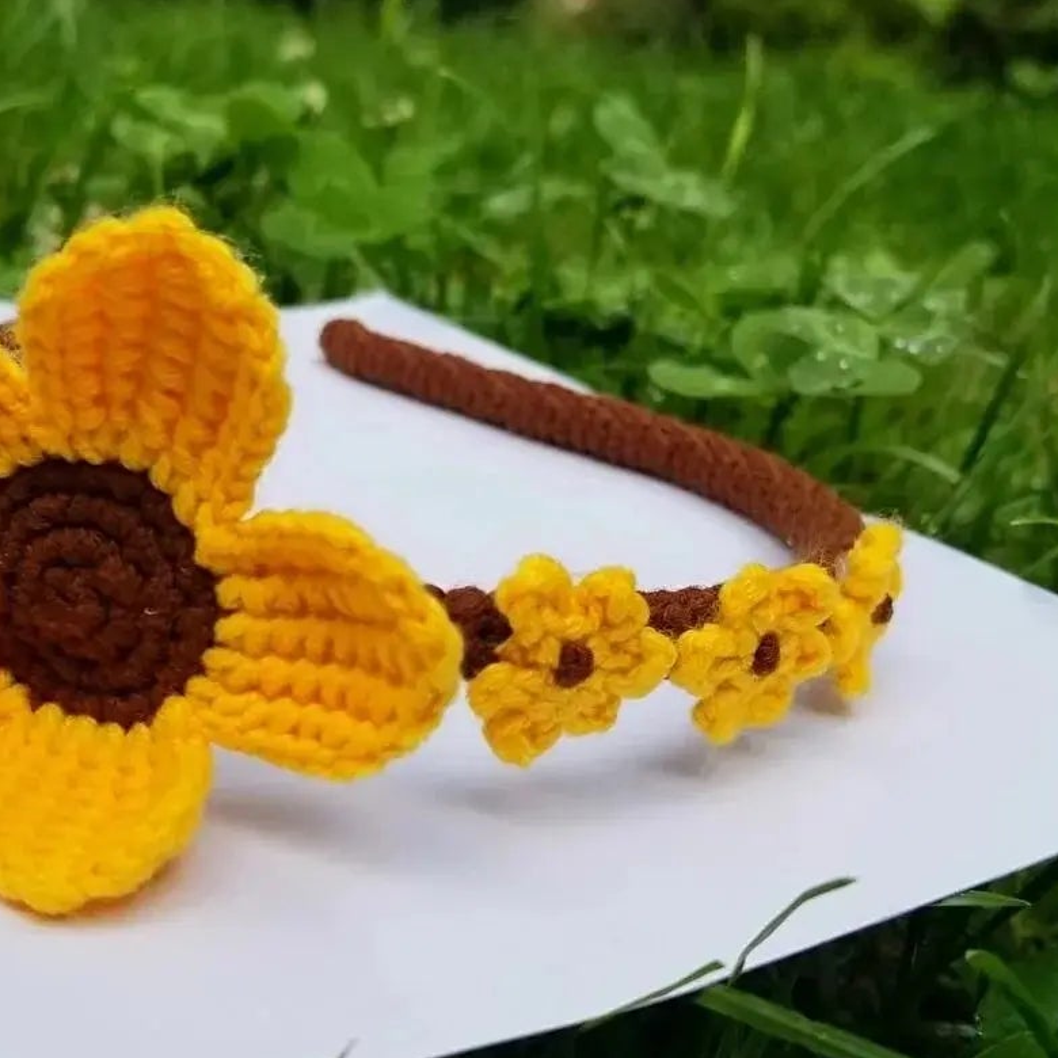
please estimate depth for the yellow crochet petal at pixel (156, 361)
304 millimetres.
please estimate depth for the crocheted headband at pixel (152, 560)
308 millimetres.
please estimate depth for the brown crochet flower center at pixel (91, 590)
309 millimetres.
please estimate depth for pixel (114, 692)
310 millimetres.
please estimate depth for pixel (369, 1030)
273 millimetres.
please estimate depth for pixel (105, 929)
284 millimetres.
